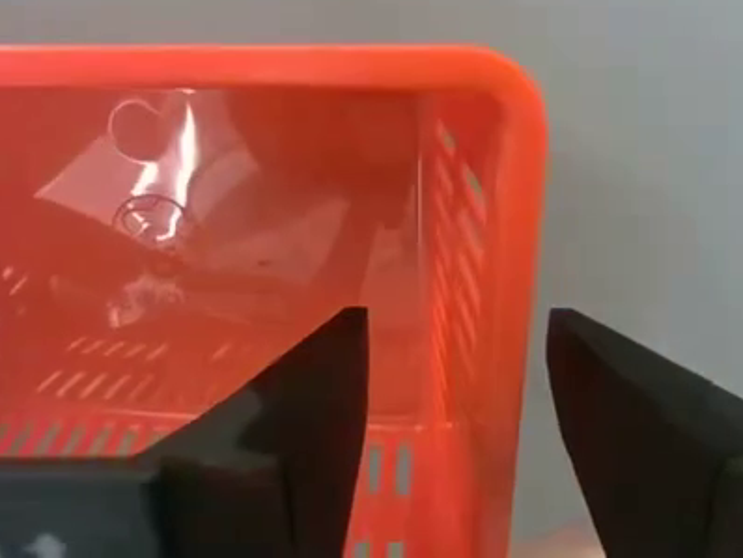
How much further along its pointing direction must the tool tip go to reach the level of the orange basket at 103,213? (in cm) About 5.4 centimetres, forward only.
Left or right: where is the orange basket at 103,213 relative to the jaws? Left.
